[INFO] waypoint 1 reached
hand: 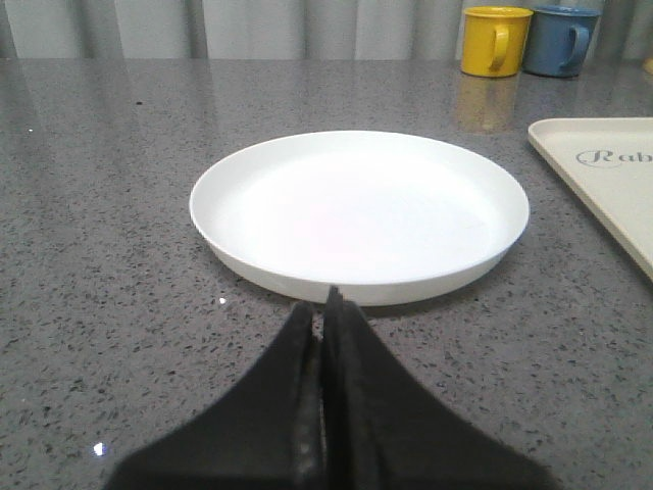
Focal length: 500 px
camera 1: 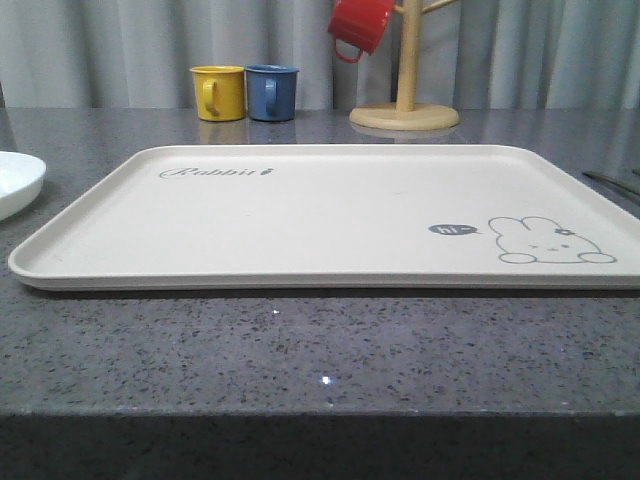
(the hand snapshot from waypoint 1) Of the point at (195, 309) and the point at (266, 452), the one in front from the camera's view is the point at (266, 452).
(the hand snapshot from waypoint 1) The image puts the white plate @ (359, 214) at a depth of 29.2 cm.
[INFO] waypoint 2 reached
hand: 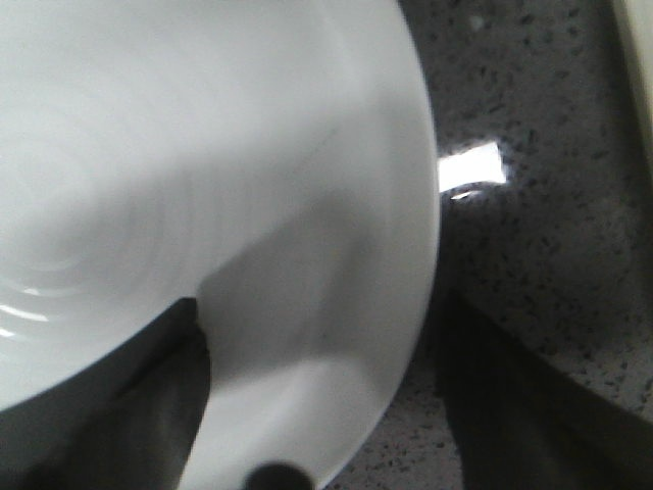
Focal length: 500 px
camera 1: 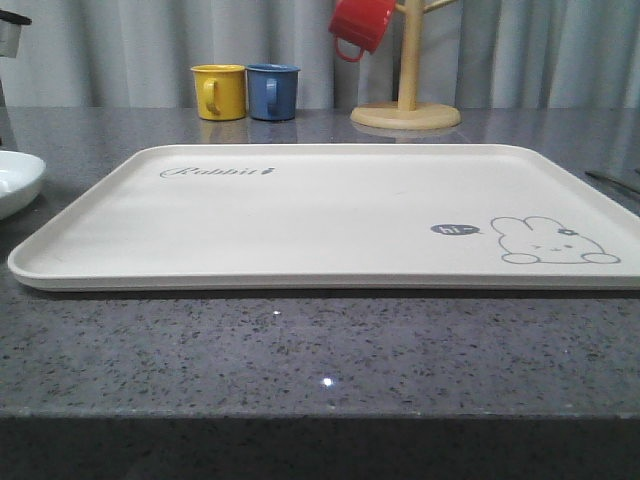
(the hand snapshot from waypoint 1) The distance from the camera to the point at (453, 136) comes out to 41.5 cm.
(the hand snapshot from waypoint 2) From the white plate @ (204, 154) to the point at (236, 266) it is 2.7 cm.
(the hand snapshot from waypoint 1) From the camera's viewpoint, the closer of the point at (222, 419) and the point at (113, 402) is the point at (222, 419).
